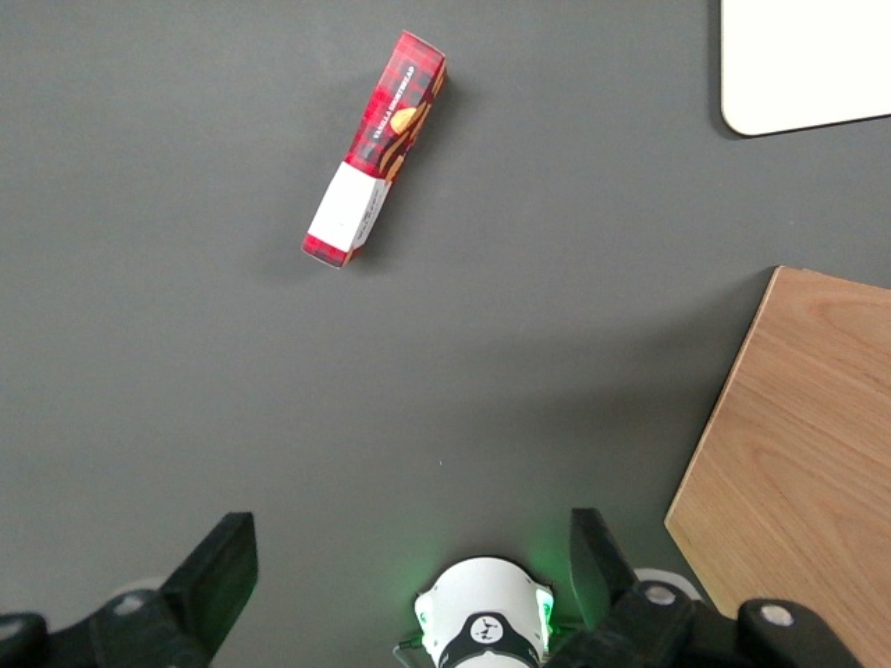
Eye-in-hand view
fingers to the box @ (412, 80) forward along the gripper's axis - 34.4 cm.
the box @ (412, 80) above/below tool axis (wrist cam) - 22.5 cm up.
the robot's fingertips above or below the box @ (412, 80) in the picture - Below.
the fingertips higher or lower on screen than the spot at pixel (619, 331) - Lower.
